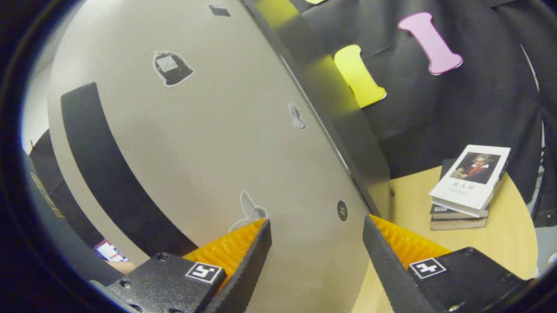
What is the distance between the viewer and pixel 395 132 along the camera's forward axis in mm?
625

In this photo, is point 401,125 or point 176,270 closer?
point 176,270

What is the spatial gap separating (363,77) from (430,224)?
0.580 metres

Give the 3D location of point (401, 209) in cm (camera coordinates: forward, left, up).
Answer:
(51.1, -37.2, -18.8)

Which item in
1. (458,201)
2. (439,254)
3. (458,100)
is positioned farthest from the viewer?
(458,100)

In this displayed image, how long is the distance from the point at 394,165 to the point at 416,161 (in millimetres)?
93

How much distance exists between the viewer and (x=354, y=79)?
62.9cm

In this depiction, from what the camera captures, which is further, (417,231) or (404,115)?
(404,115)

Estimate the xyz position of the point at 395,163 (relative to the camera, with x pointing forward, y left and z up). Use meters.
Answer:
(0.673, -0.444, -0.030)

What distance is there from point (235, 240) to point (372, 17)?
82.9 centimetres

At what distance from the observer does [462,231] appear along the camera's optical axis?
29.8cm

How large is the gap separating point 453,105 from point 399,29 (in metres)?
0.361

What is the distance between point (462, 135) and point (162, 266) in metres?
0.848

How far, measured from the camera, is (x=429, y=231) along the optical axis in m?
0.377

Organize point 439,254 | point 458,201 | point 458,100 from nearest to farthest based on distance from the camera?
point 439,254 → point 458,201 → point 458,100

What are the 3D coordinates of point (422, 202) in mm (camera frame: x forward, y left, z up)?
(478, -429, -158)

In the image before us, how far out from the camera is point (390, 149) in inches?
25.95

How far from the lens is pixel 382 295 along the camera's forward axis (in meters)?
0.307

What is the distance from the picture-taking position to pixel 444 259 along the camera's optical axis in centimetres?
5.8

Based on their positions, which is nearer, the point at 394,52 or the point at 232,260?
the point at 232,260

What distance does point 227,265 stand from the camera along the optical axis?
0.089 m

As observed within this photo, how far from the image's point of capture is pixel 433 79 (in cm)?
48.1

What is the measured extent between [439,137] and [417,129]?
98 mm
